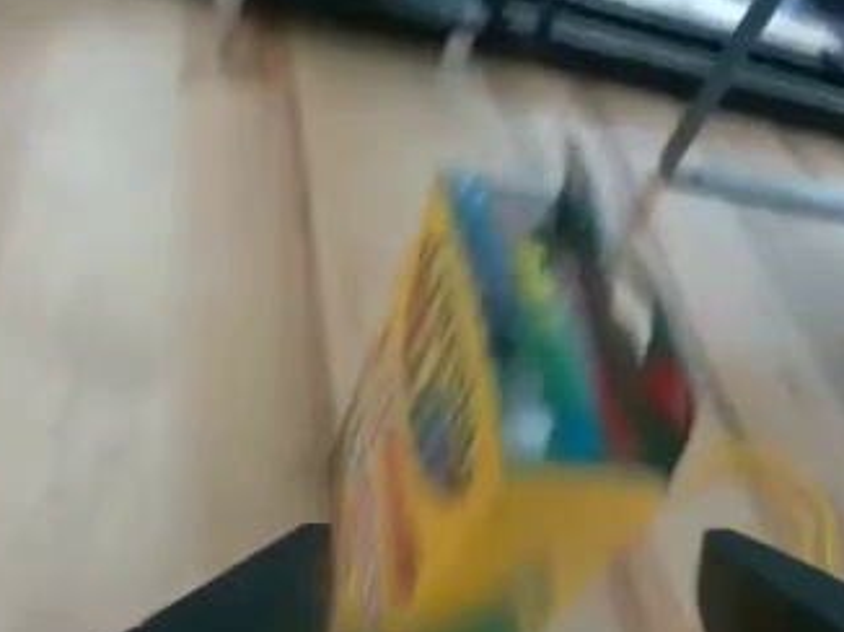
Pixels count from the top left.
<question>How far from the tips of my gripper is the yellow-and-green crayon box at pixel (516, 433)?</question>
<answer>The gap is 21 mm.</answer>
